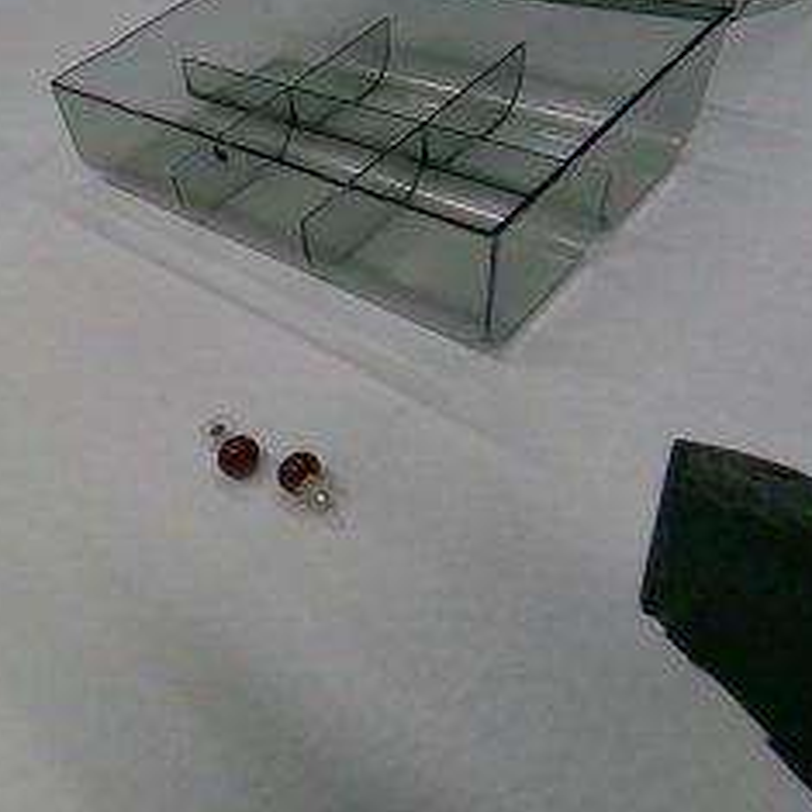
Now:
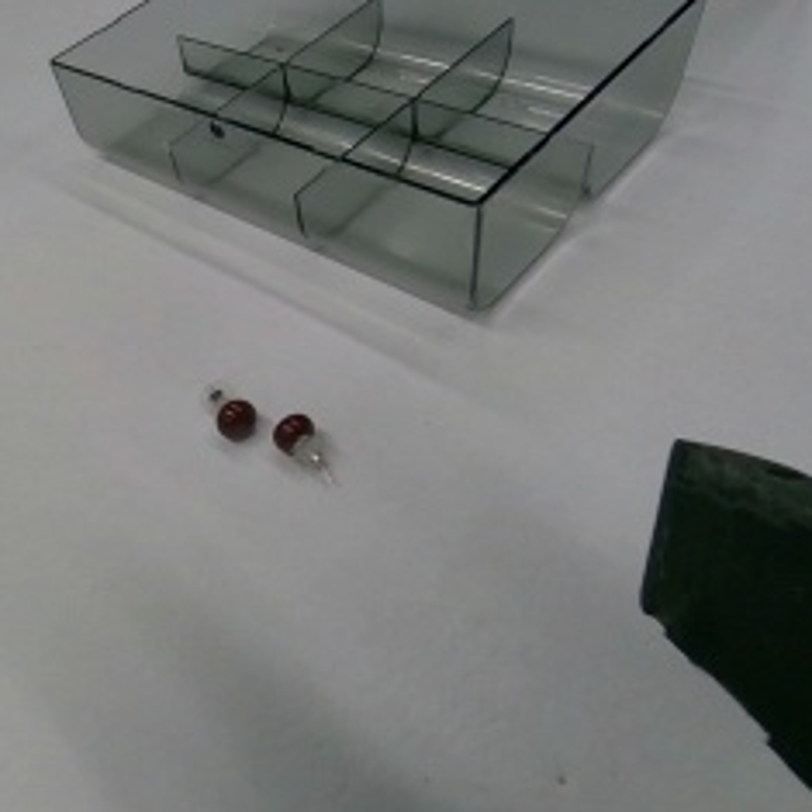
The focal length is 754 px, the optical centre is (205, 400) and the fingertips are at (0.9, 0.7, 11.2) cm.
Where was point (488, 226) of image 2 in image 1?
[504, 257]
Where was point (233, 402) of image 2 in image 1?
[235, 438]
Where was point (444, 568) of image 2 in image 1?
[456, 618]
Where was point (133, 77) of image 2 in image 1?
[135, 99]
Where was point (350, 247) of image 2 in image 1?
[357, 275]
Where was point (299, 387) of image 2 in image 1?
[303, 422]
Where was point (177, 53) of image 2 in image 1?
[181, 75]
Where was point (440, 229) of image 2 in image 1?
[452, 258]
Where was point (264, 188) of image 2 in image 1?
[269, 213]
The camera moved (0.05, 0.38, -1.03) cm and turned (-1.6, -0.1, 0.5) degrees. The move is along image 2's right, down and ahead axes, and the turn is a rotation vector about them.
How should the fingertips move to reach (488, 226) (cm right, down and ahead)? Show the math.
Same point in image 1: (504, 257)
Lens distortion: small
Without the rotation = (504, 257) rotated by (1.6, 0.1, -0.5) degrees = (506, 232)
Shift in x = 506 - 488 = 18 px
Pixels from centre = 506 - 205 = 301 px
Depth = (focal length × move right - pixels from centre × move ahead) / shift = (754 × 0.05 - 301 × (-1.03)) / 18 = (37.7 - (-310.03)) / 18 = 347.73 / 18 = 19.3 cm
Right of the camera = (x - centre x) × depth / focal length = (488 - 205) × 19.3 / 754 = 7.2 cm
Down from the camera = (y - centre y) × depth / focal length = (226 - 400) × 19.3 / 754 = -4.5 cm
From the fingertips = (right, down, depth) - fingertips = (7.2, -4.5, 19.3) - (0.9, 0.7, 11.2) = (6.3, -5.2, 8.1) cm
Between the fingers? no
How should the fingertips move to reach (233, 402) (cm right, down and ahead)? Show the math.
Same point in image 1: (235, 438)
Lens distortion: small
Without the rotation = (235, 438) rotated by (1.6, 0.1, -0.5) degrees = (237, 417)
Shift in y = 417 - 402 = 15 px
Pixels from centre = 417 - 400 = 17 px
Depth = (focal length × move down - pixels from centre × move ahead) / shift = (754 × 0.38 - 17 × (-1.03)) / 15 = (286.52 - (-17.51)) / 15 = 304.03 / 15 = 20.3 cm
Right of the camera = (x - centre x) × depth / focal length = (233 - 205) × 20.3 / 754 = 0.8 cm
Down from the camera = (y - centre y) × depth / focal length = (402 - 400) × 20.3 / 754 = 0.1 cm
From the fingertips = (right, down, depth) - fingertips = (0.8, 0.1, 20.3) - (0.9, 0.7, 11.2) = (-0.1, -0.6, 9.1) cm
Between the fingers? no
